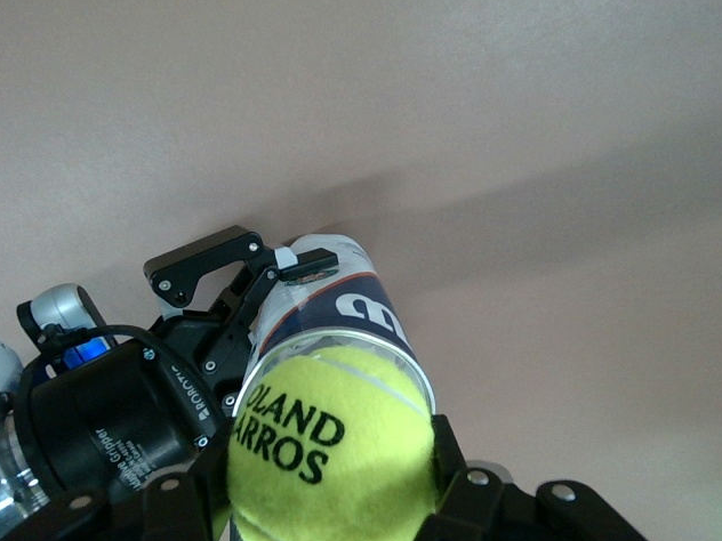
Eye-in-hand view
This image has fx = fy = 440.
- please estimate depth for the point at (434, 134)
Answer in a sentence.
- The distance between the lens and the point at (434, 134) is 0.329 metres.
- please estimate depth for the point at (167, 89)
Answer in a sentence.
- The distance between the lens and the point at (167, 89) is 0.326 metres.
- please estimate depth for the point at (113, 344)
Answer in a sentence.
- The distance between the lens and the point at (113, 344) is 0.232 metres.
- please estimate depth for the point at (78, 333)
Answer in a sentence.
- The distance between the lens and the point at (78, 333) is 0.221 metres.
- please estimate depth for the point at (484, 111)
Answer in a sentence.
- The distance between the lens and the point at (484, 111) is 0.321 metres.
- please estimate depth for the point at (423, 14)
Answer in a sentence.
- The distance between the lens and the point at (423, 14) is 0.301 metres.
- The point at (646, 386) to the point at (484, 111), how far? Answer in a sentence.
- As the crow flies, the point at (646, 386) to the point at (484, 111) is 0.288 metres.
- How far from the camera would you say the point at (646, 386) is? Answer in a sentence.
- The range from the camera to the point at (646, 386) is 0.396 metres.
